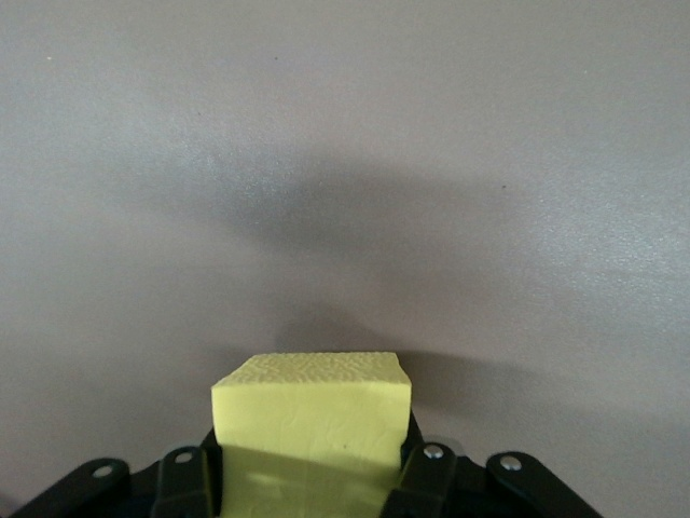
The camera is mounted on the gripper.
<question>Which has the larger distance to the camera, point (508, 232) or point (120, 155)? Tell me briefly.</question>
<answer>Point (120, 155) is deeper.</answer>
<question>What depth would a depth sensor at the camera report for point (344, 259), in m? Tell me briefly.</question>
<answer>Its depth is about 0.194 m.</answer>
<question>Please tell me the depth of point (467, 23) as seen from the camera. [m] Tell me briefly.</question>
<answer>Around 0.171 m.</answer>
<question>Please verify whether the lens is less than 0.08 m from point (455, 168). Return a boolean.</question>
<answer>False</answer>
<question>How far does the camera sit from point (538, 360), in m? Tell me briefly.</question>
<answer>The depth is 0.175 m.</answer>
